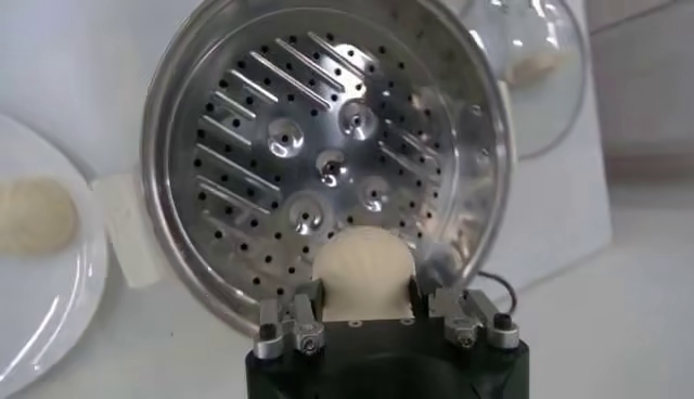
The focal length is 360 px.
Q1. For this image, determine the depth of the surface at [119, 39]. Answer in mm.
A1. 395 mm.

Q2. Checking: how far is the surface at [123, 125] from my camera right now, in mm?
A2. 406 mm.

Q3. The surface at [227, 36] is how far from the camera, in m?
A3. 0.284 m.

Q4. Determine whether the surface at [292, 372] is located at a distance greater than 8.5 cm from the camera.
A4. Yes.

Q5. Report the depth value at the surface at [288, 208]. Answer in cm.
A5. 33.0 cm.

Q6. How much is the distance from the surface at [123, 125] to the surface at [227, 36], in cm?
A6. 20.8 cm.

